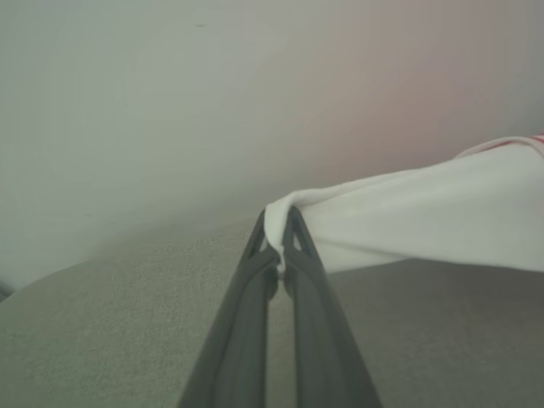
**How much further from the camera does pixel (59, 310) appear to be than pixel (412, 333)?**
About 9.3 centimetres

**How much further from the camera does pixel (88, 315) appear to be than pixel (163, 348)?**
About 4.3 centimetres

**How much further from the camera does pixel (115, 311) appear to be than pixel (87, 371)?**
About 3.8 centimetres

**Distance from pixel (163, 348) to pixel (88, 315)?**
About 9.3 centimetres

